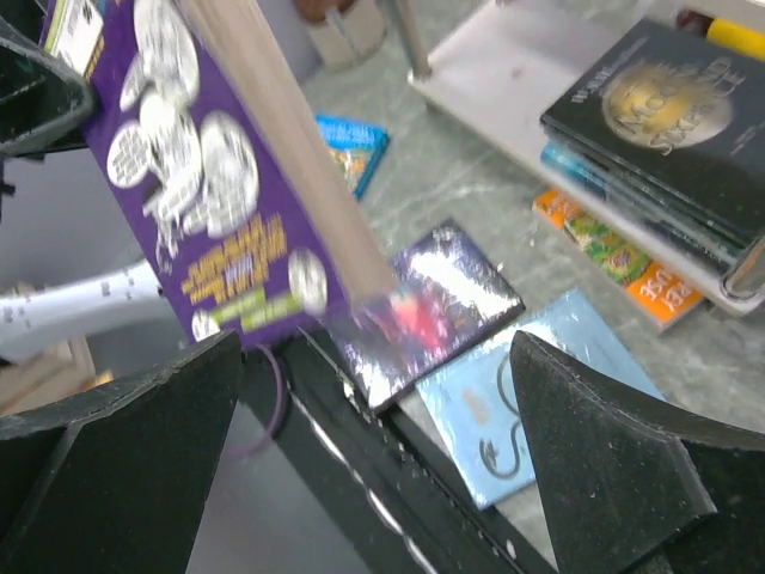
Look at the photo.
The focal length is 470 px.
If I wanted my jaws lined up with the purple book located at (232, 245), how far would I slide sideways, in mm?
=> 70 millimetres left
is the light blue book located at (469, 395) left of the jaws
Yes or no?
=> no
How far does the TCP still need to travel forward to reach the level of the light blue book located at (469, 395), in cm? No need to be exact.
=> 16 centimetres
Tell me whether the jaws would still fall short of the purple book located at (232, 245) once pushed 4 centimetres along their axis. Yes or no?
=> yes
